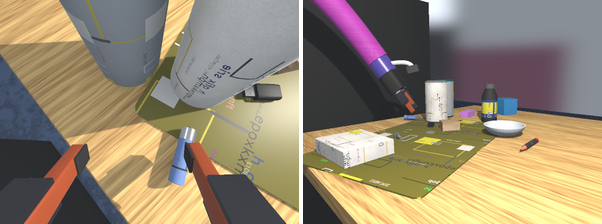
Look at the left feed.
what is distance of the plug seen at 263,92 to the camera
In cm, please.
14.5 cm
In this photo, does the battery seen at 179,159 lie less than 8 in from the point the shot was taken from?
yes
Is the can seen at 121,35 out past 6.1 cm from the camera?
yes
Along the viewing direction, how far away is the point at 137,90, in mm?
154 mm
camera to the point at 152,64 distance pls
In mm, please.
126 mm
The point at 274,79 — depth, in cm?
15.8 cm
